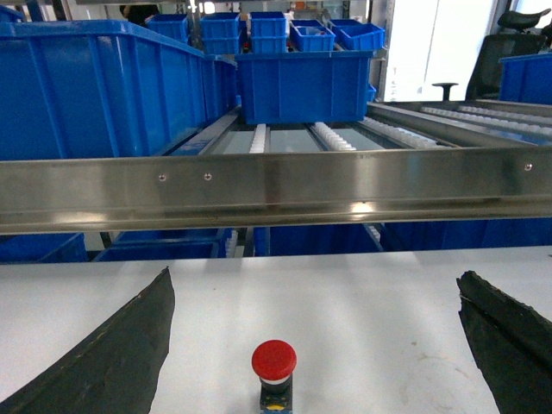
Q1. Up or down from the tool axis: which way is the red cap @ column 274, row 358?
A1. Down

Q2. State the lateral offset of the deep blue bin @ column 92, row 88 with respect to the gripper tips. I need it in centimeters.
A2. Left 22.7cm

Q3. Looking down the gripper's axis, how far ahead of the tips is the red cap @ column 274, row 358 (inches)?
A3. About 4.6in

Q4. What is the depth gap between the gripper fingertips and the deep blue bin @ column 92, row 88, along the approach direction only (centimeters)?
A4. About 34.5cm

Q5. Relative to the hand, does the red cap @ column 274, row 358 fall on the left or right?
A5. Left

